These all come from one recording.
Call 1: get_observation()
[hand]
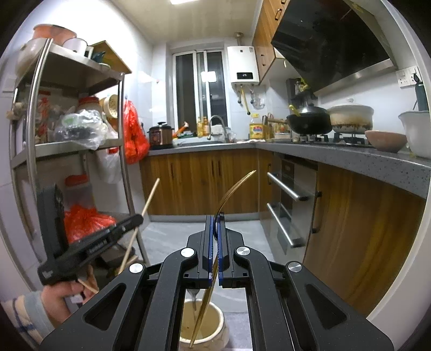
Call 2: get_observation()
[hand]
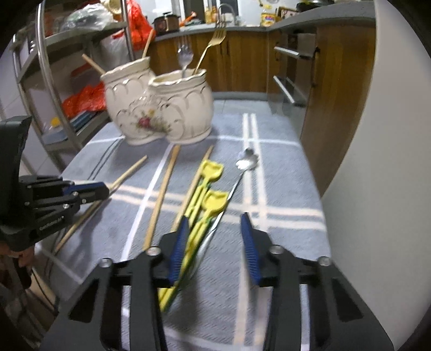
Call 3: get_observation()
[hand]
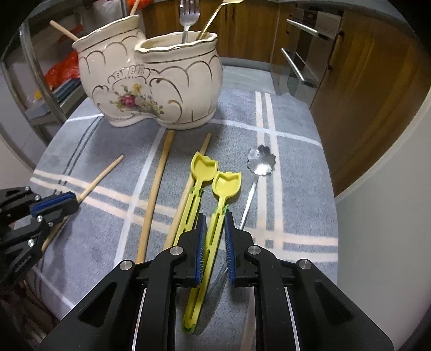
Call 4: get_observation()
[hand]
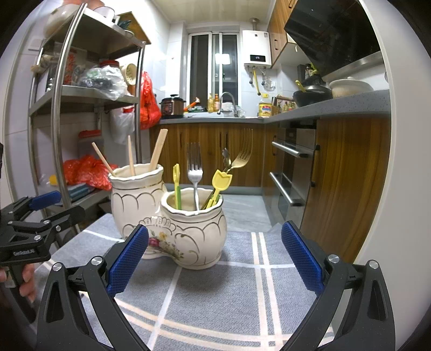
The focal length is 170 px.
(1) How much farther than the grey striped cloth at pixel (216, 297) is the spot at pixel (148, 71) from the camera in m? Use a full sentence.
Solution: Relative to the camera, the spot at pixel (148, 71) is deeper than the grey striped cloth at pixel (216, 297) by 1.29 m.
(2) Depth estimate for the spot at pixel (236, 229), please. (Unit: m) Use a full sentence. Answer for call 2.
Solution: The z-distance from the camera to the spot at pixel (236, 229) is 0.15 m.
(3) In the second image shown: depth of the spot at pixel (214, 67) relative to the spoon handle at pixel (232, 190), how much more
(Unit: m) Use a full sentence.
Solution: The spot at pixel (214, 67) is more remote from the camera than the spoon handle at pixel (232, 190) by 1.15 m.
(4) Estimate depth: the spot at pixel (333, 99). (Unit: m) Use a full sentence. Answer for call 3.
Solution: The distance between the lens and the spot at pixel (333, 99) is 0.35 m.
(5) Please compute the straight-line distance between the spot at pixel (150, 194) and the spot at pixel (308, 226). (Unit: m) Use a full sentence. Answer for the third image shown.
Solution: The actual distance between the spot at pixel (150, 194) and the spot at pixel (308, 226) is close to 0.14 m.
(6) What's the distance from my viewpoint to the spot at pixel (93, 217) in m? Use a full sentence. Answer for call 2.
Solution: The spot at pixel (93, 217) appears at a camera distance of 0.16 m.
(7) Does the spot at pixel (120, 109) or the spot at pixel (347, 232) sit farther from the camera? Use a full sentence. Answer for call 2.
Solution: Between the spot at pixel (120, 109) and the spot at pixel (347, 232), the object deeper in the scene is the spot at pixel (120, 109).
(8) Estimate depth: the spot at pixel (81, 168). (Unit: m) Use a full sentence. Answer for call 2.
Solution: By my estimate, the spot at pixel (81, 168) is 0.23 m from the camera.
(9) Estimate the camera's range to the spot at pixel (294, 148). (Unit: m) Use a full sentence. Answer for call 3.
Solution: The spot at pixel (294, 148) has a depth from the camera of 0.17 m.
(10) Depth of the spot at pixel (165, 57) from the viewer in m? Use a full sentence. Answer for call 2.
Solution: The distance between the lens and the spot at pixel (165, 57) is 1.27 m.
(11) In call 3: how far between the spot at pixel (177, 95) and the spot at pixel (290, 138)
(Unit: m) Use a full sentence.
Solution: The vector from the spot at pixel (177, 95) to the spot at pixel (290, 138) has a length of 0.13 m.
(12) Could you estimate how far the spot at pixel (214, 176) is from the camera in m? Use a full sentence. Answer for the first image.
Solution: The estimated depth of the spot at pixel (214, 176) from the camera is 1.58 m.
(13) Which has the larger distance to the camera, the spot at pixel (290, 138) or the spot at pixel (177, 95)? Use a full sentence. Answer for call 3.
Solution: In terms of distance to the camera, between the spot at pixel (290, 138) and the spot at pixel (177, 95) the larger belongs to the spot at pixel (290, 138).
